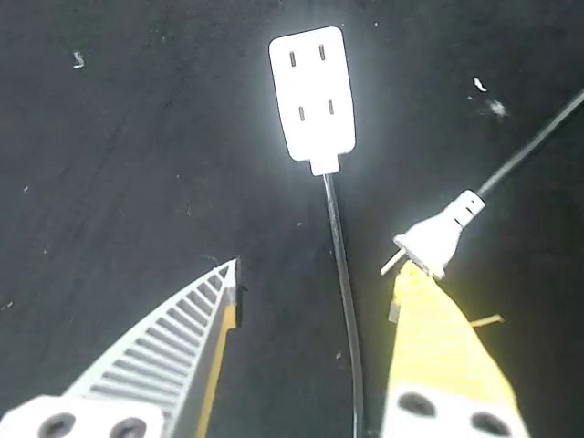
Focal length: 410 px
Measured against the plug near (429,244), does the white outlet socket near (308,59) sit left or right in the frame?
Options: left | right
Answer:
left
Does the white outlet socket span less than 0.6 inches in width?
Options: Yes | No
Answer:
No
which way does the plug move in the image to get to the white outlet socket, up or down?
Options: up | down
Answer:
up
